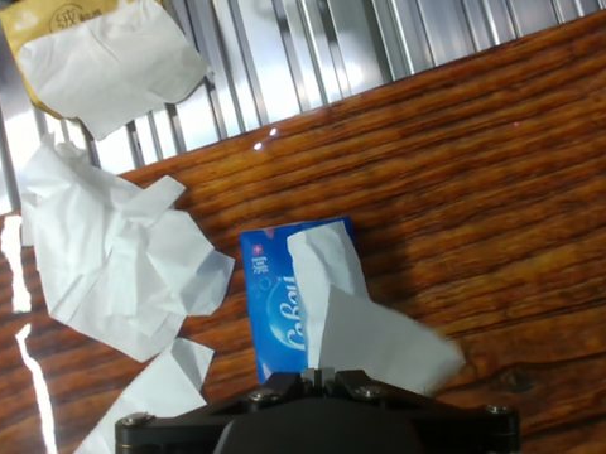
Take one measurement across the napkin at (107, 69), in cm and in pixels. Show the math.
Real size ≈ 12.7 cm
Endpoints: (43, 101), (182, 34)
Size in pixels = √((182 - 43)² + (101 - 34)²) = 154 px
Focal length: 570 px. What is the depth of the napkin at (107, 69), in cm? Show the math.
Depth = focal length × real size / size in pixels = 570 × 12.7 / 154 = 47.0 cm
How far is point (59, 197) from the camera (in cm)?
49.0
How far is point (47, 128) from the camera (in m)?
0.53
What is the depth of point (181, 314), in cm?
50.4
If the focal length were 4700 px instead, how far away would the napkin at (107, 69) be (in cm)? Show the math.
Depth = focal length × real size / size in pixels = 4700 × 12.7 / 154 = 387.6 cm
